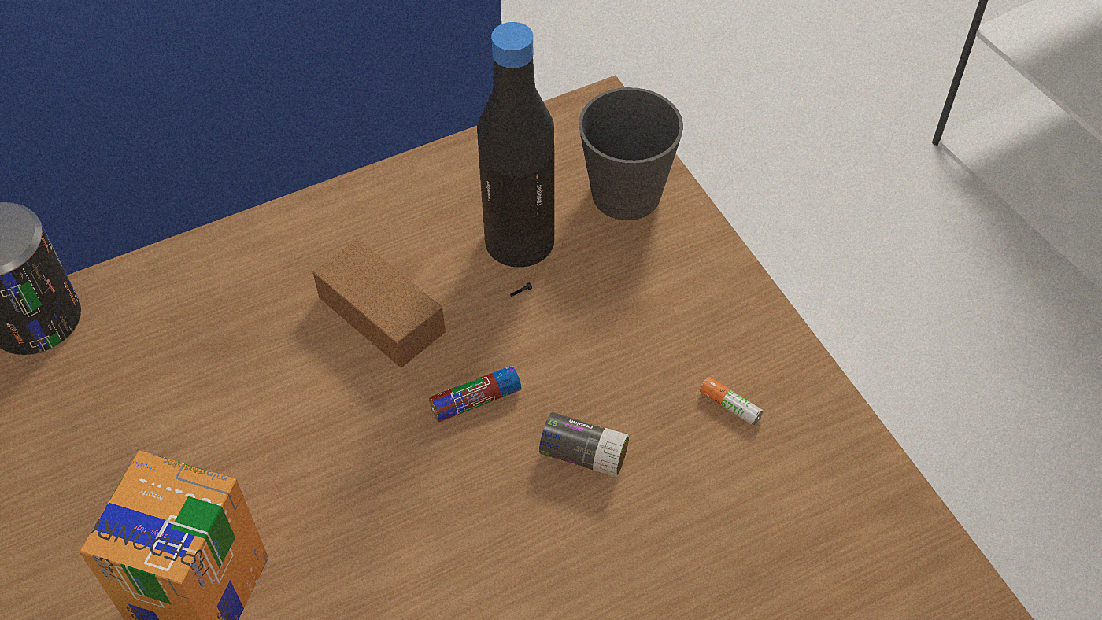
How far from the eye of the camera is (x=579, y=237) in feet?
3.694

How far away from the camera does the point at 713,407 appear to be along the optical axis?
102.4 centimetres

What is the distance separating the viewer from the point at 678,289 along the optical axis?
43.02 inches

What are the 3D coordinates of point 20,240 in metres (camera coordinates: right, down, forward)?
(-0.399, -0.052, 0.984)

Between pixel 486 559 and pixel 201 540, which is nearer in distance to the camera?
pixel 201 540

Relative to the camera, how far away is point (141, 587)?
2.756 feet

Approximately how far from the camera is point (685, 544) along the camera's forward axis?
955 mm

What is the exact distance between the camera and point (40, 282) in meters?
1.003

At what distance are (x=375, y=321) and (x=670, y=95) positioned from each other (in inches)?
48.33

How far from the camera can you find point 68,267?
1.496m

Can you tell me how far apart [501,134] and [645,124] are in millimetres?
187

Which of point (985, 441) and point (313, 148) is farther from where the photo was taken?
point (985, 441)

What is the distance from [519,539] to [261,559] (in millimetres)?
186

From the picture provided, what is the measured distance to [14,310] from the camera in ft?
3.294

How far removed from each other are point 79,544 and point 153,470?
147 mm

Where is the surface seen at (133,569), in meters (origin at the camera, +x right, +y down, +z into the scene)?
(-0.261, 0.162, 0.816)

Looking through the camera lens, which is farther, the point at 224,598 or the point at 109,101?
the point at 109,101

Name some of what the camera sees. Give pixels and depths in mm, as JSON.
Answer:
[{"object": "battery", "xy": [731, 400], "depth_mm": 1012}]
